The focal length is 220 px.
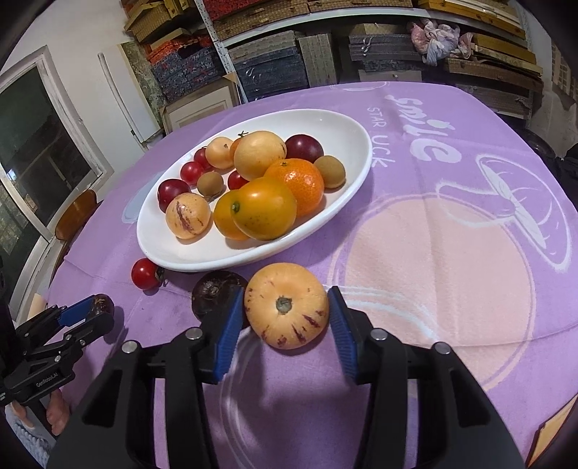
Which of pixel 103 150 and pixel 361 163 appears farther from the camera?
pixel 103 150

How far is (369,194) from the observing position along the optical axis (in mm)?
183

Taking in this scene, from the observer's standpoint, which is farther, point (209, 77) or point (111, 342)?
point (209, 77)

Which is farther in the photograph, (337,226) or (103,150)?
(103,150)

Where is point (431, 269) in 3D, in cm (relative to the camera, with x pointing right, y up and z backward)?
(9.8, -2.1, -12.4)

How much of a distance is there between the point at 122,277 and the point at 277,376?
0.224 metres

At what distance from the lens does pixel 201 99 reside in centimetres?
111.9

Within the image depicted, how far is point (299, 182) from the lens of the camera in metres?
0.149

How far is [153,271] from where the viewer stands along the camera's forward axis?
0.582ft

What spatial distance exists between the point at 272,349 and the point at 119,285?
8.23 inches

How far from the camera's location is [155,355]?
0.066m

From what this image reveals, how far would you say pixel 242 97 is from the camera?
112.5 centimetres

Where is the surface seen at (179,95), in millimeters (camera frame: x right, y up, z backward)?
(-777, 1047, -1249)

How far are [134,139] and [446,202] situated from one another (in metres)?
1.677

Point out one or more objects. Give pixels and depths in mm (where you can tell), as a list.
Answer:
- wooden chair (74,217)
- smaller dark fruit (213,292): 136 mm
- pale yellow striped fruit (285,310): 108 mm

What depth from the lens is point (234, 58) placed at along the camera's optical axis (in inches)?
38.57

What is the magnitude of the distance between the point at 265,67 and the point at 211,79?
0.392m

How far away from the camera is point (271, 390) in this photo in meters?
0.107
